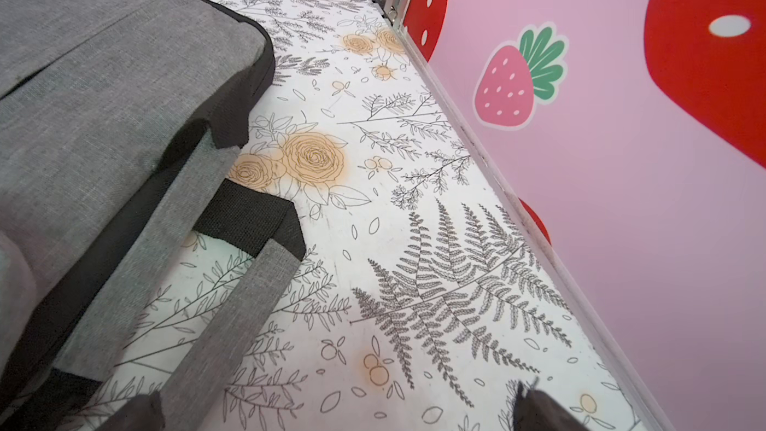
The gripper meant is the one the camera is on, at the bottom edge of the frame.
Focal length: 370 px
How far do the arm's fingertips sit from the strap @ (227, 324)?
a. 0.8 in b. 1.5 in c. 2.9 in
c. 2.9 in
